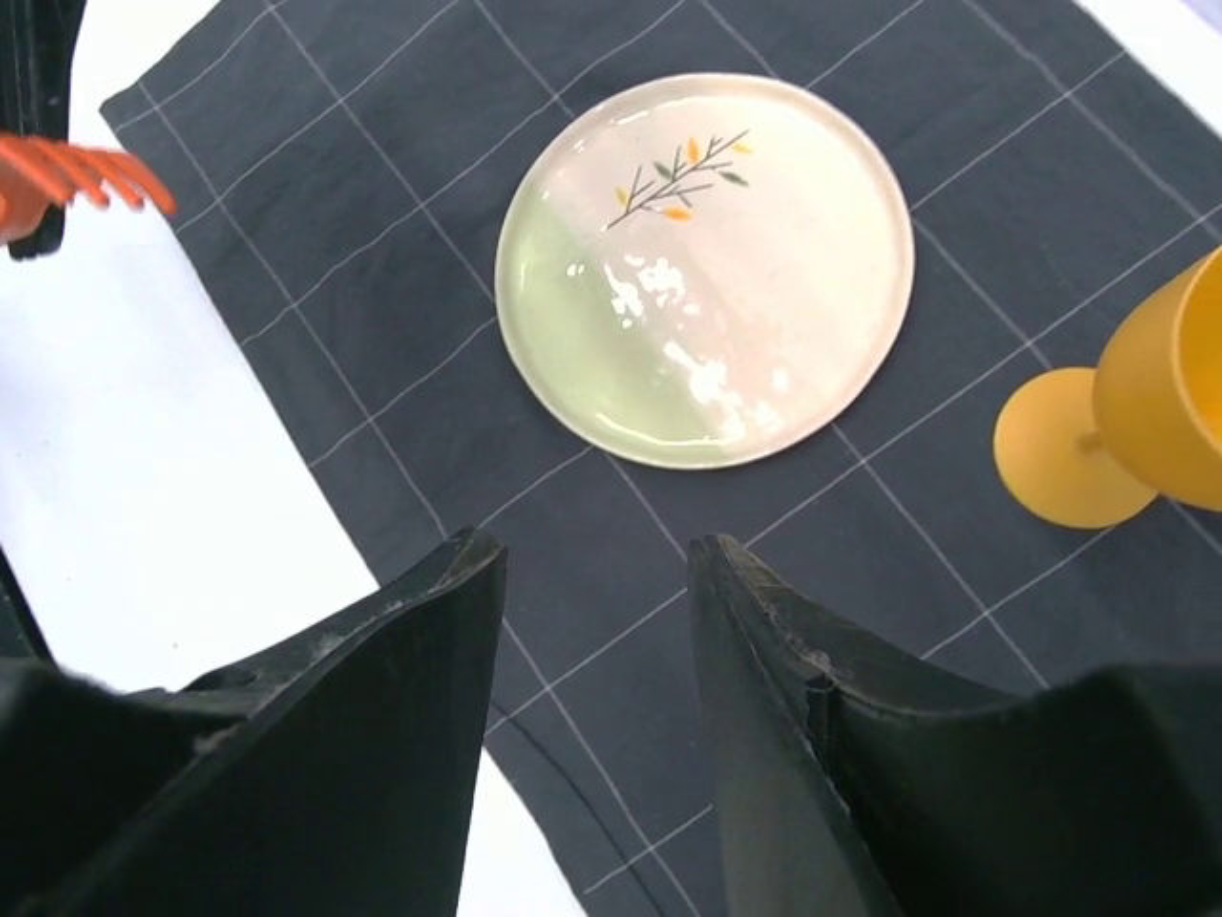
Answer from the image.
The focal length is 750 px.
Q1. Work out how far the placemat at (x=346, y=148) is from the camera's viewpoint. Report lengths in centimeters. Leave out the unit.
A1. 44.1

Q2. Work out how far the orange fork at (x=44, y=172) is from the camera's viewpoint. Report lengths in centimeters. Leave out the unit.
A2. 11.6

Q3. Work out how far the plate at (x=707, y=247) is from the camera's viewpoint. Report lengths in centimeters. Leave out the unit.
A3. 38.6

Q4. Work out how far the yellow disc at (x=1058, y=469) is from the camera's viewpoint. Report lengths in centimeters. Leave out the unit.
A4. 34.3

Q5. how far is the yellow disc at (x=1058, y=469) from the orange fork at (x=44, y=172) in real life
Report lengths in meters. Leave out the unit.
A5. 0.377

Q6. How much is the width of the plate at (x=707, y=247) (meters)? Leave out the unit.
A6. 0.210

